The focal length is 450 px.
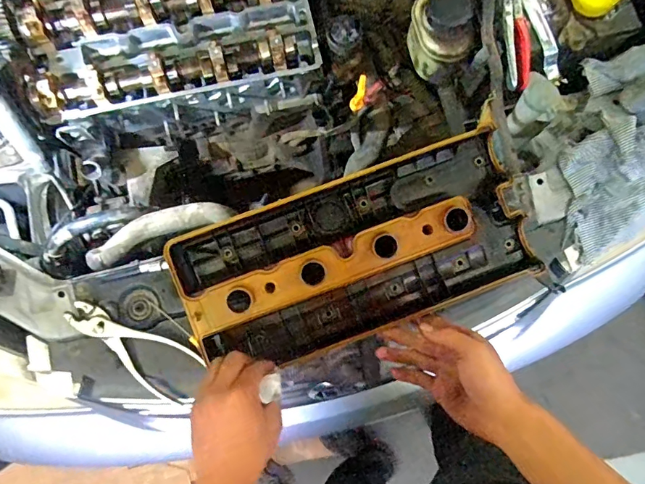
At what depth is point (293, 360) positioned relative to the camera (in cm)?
60.3

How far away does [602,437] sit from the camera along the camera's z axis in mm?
1386

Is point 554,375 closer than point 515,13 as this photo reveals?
No

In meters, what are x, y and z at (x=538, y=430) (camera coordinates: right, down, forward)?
(0.204, 0.177, 0.421)

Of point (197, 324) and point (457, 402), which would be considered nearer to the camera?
point (457, 402)

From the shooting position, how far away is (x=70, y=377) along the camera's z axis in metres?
0.617

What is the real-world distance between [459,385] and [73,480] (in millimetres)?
1374

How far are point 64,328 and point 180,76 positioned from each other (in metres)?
0.404

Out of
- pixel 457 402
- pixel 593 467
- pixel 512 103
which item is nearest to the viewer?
pixel 593 467

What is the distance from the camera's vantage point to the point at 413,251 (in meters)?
0.553

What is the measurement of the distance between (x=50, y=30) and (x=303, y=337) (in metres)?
0.623

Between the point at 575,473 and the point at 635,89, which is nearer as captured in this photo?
the point at 575,473

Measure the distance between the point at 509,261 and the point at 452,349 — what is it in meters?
0.184

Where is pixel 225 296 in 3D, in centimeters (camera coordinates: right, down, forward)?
(-11.5, 6.5, 53.2)

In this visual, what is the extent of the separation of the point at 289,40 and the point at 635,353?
1377 millimetres

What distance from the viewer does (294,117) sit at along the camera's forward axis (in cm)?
87.5

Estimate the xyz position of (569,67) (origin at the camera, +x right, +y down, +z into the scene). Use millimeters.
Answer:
(370, -262, 670)

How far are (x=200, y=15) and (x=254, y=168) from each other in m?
0.398

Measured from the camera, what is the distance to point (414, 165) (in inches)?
22.77

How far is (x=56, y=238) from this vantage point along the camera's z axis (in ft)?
2.279

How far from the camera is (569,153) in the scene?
63.1 cm

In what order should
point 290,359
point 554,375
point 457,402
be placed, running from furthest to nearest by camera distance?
point 554,375
point 290,359
point 457,402

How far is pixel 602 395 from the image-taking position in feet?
4.517
